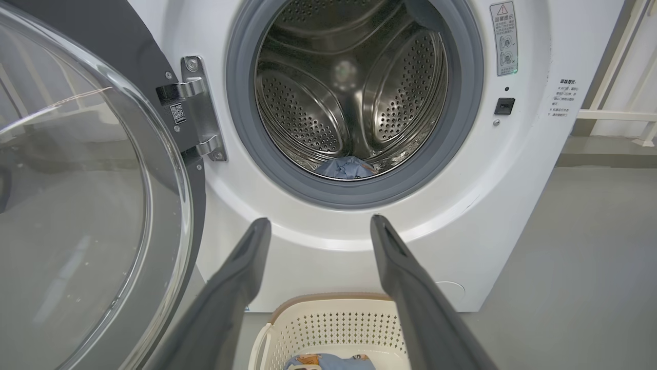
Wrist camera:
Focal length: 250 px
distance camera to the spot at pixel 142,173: 0.24 m
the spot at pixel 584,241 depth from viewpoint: 0.70 m
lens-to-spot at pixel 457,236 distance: 0.41 m
